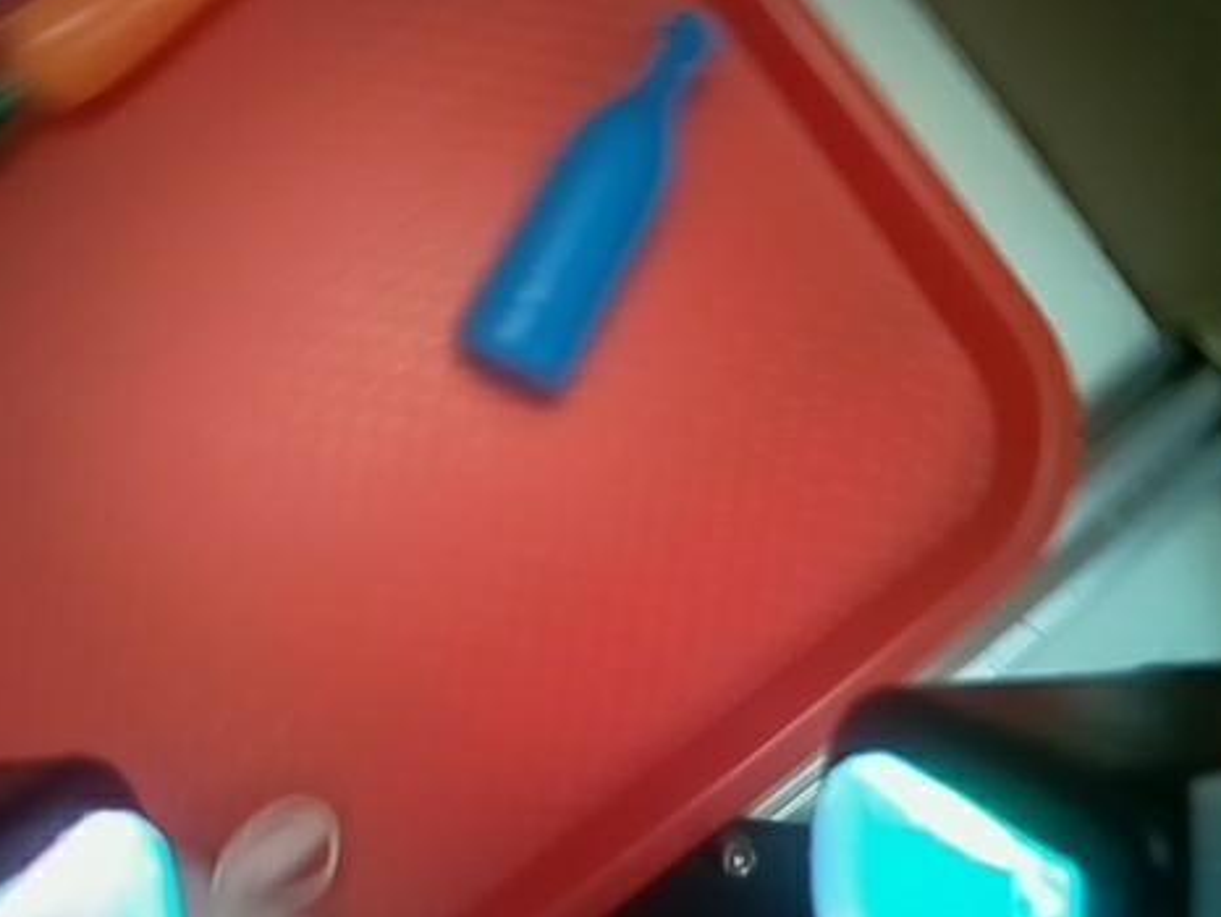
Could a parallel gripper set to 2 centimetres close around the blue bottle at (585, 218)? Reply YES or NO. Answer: NO.
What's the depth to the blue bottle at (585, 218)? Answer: 23.1 centimetres.
